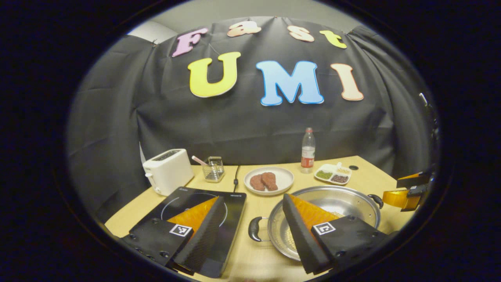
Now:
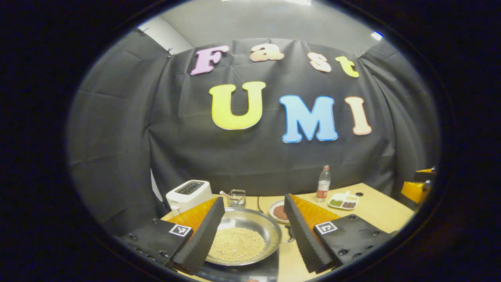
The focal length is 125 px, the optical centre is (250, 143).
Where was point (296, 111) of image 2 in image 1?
[274, 75]
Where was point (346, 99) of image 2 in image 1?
[332, 65]
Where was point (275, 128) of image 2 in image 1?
[253, 92]
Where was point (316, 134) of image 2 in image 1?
[298, 96]
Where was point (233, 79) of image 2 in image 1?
[210, 54]
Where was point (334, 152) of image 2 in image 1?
[321, 117]
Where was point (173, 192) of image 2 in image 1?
[150, 161]
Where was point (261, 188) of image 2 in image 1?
[241, 155]
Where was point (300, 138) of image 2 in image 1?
[281, 100]
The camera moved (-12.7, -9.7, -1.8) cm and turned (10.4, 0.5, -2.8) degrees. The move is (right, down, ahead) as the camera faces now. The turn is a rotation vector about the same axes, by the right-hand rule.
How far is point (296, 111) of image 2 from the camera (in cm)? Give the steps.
In image 1: (274, 75)
Lens distortion: too large to triangulate
Estimated depth ≈ 68.0 cm
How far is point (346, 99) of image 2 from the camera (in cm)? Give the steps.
In image 1: (332, 65)
Lens distortion: too large to triangulate
Estimated depth ≈ 64.8 cm
